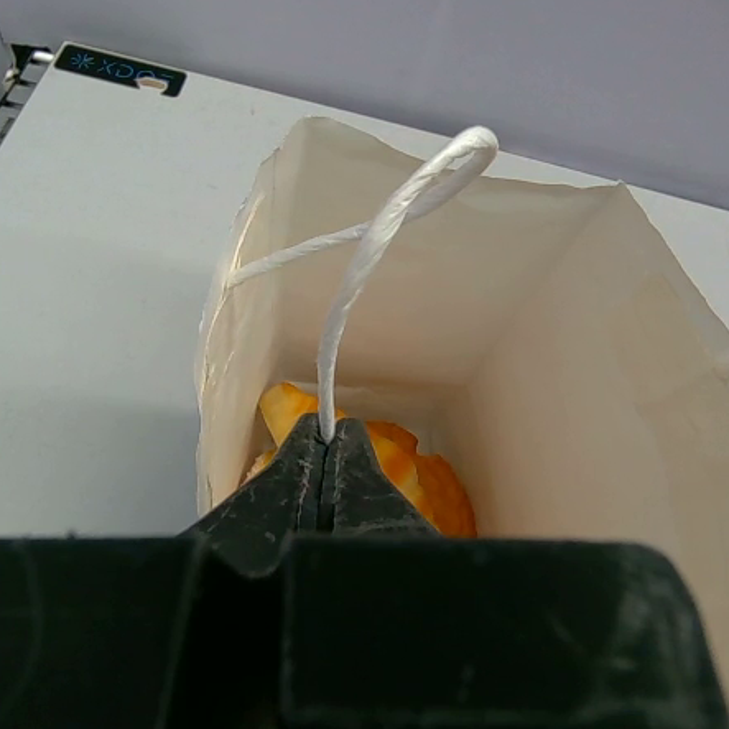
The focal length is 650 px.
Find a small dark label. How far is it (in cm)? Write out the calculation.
Location: (94, 65)
Edge pixels: (60, 55), (181, 85)
Span in pixels = sqrt((181 - 60)^2 + (85 - 55)^2) = 125 px
True span ≈ 11.2 cm
Depth = focal length * true span / span in pixels = 650 * 11.2 / 125 = 58.2 cm
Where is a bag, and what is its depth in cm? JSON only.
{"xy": [525, 328], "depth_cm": 29.6}
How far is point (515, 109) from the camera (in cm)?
58.6
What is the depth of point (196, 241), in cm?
50.7
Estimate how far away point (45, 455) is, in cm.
40.8
